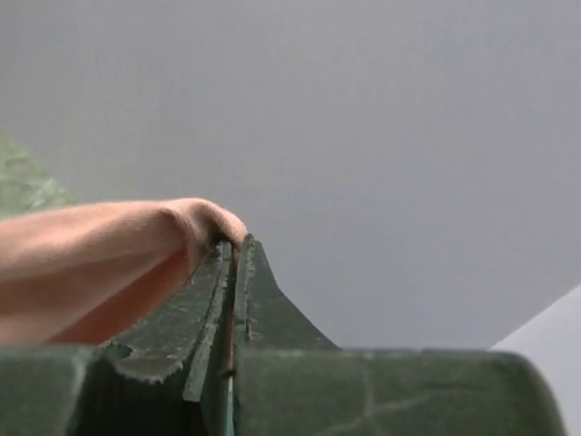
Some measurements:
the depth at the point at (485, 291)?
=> In this image, the depth of the point at (485, 291) is roughly 798 mm.
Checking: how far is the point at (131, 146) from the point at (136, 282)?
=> Measured point to point, the point at (131, 146) and the point at (136, 282) are 784 mm apart.
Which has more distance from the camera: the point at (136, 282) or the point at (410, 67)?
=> As for the point at (410, 67) and the point at (136, 282), the farther away is the point at (410, 67).
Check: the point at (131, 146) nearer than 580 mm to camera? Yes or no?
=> No
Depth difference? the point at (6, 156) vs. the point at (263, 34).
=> The range offset of the point at (6, 156) beyond the point at (263, 34) is 166 mm.
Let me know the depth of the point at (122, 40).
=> In camera coordinates, the point at (122, 40) has a depth of 833 mm.
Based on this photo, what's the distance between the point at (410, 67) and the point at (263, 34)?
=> In the real scene, the point at (410, 67) and the point at (263, 34) are separated by 214 mm, point to point.
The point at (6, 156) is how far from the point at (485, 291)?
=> The point at (485, 291) and the point at (6, 156) sit about 830 mm from each other.
